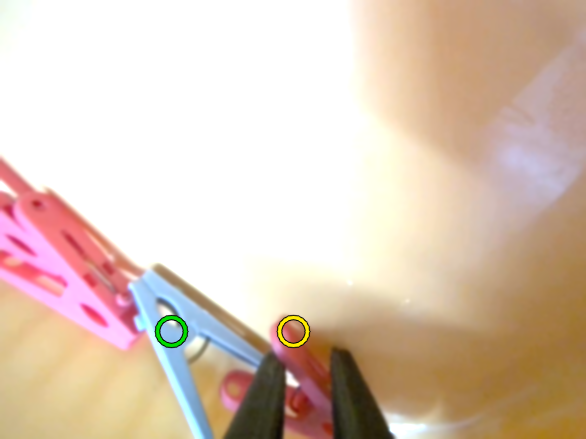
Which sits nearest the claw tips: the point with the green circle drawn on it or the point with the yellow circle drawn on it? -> the point with the yellow circle drawn on it
